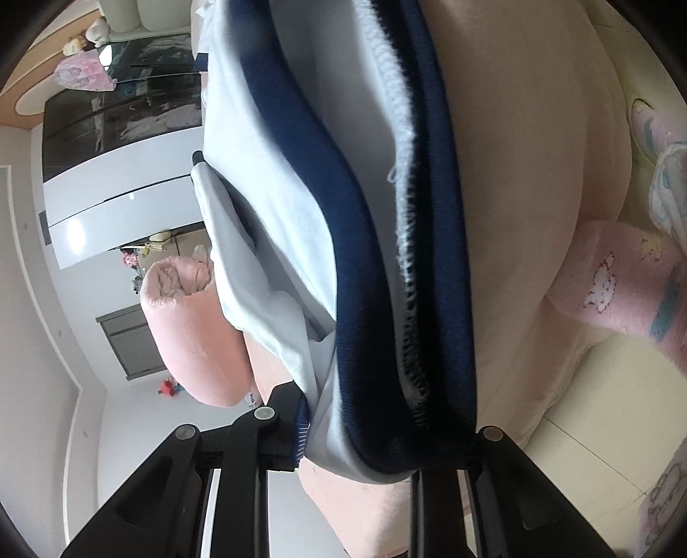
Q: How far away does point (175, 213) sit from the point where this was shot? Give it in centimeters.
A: That's 170.4 cm.
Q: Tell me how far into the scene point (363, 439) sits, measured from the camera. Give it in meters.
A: The camera is 0.063 m from point (363, 439).
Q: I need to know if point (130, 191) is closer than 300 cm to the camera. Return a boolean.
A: True
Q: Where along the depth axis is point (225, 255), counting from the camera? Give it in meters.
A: Looks like 0.103 m.
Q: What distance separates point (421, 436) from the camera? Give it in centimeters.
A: Maybe 6.7 cm.
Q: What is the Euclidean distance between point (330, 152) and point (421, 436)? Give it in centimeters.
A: Roughly 8.1 cm.
